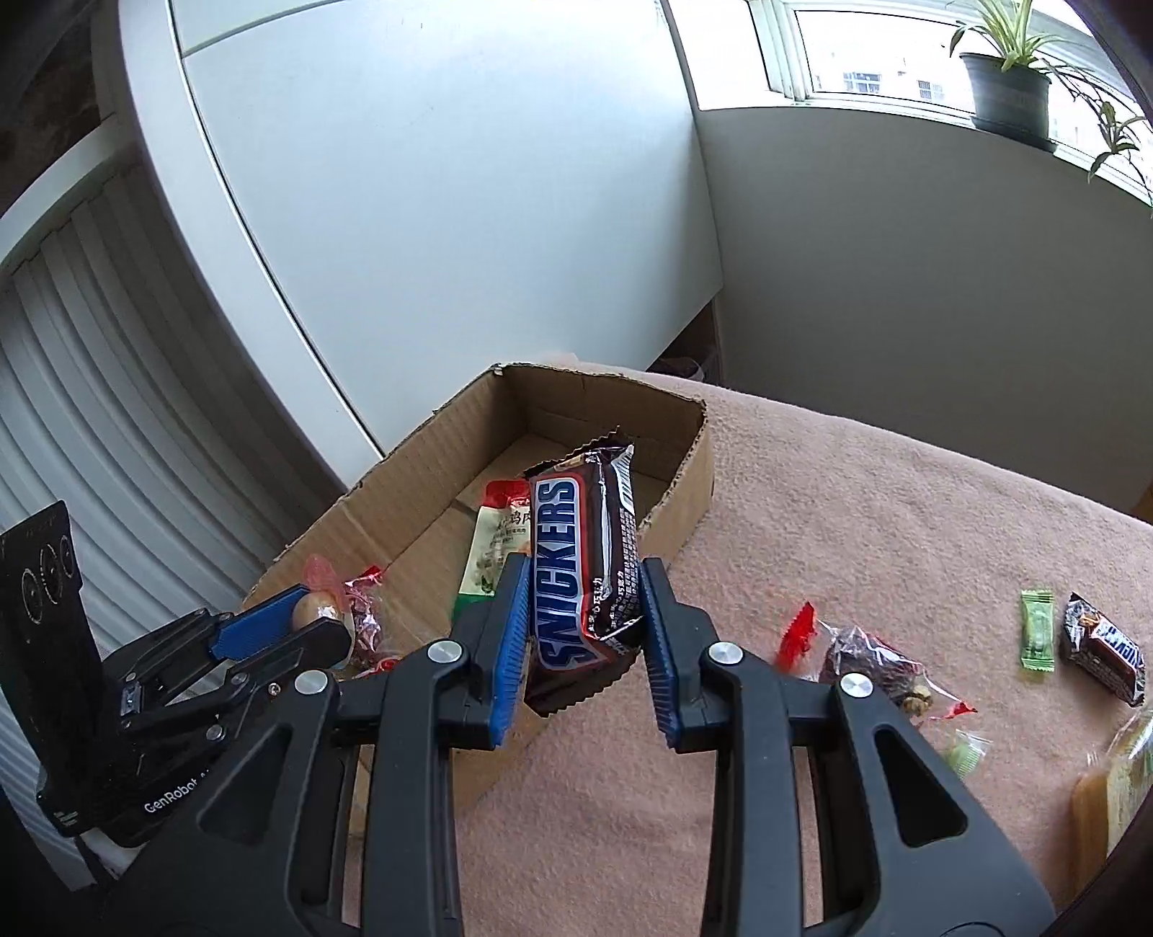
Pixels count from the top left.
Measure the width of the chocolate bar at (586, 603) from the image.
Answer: approximately 1 in
